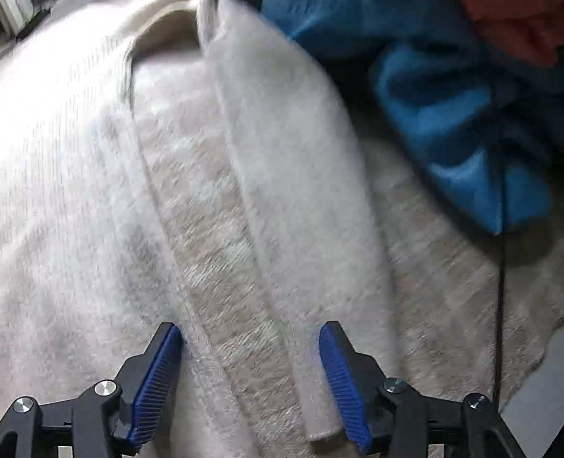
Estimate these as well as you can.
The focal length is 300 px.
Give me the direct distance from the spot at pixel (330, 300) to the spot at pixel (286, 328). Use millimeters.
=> 23
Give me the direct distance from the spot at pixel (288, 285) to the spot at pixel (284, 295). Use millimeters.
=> 5
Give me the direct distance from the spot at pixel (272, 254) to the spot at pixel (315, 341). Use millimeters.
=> 42
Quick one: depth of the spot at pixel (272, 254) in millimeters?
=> 132
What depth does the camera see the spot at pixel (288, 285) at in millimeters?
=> 128
